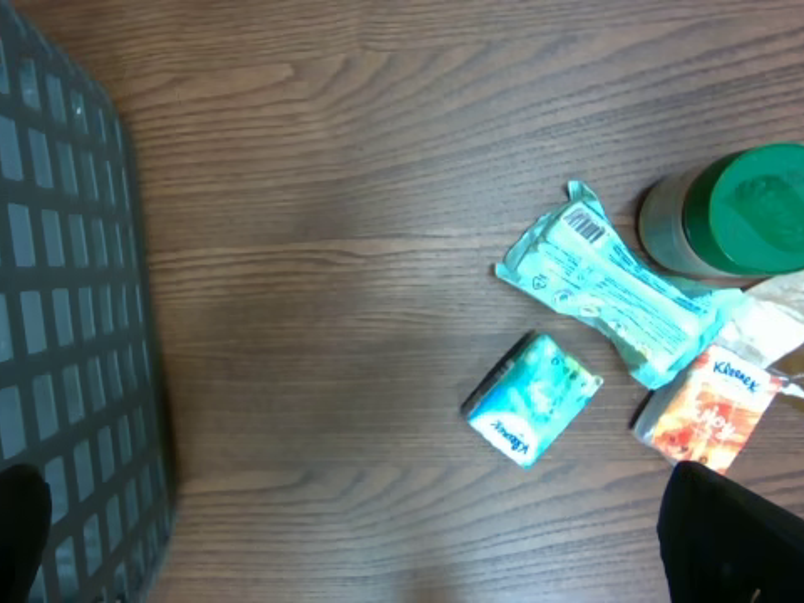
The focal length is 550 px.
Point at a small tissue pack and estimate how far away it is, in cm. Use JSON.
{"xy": [535, 397], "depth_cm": 34.0}
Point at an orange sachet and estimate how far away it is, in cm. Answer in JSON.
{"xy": [707, 402], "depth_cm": 32.7}
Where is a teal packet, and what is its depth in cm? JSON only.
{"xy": [612, 293], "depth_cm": 32.6}
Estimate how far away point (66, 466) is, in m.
0.087
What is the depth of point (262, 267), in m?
0.383
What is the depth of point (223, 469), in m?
0.398
